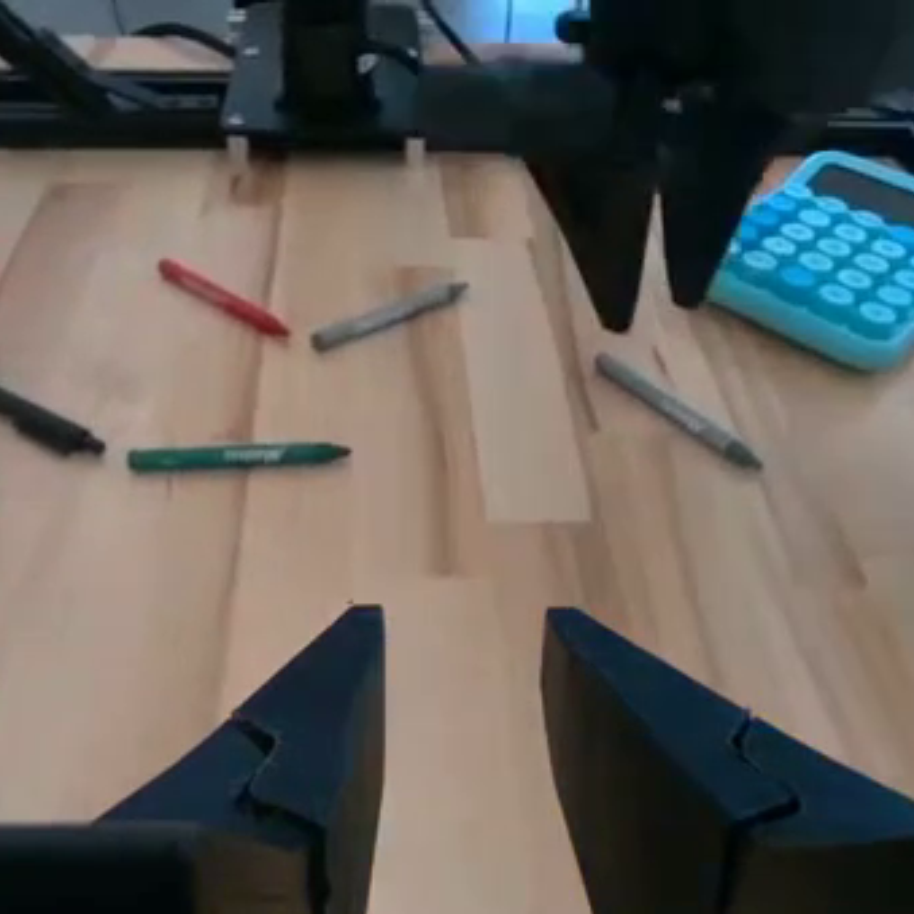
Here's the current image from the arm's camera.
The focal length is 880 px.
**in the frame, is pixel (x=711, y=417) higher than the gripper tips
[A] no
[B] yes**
[B] yes

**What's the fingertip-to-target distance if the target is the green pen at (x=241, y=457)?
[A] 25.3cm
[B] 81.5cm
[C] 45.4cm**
[A] 25.3cm

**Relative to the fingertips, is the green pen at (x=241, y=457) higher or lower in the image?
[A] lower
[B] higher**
[B] higher

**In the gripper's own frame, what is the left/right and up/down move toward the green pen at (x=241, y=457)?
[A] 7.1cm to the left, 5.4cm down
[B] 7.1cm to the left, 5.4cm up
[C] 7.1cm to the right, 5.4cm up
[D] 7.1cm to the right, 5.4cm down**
[A] 7.1cm to the left, 5.4cm down

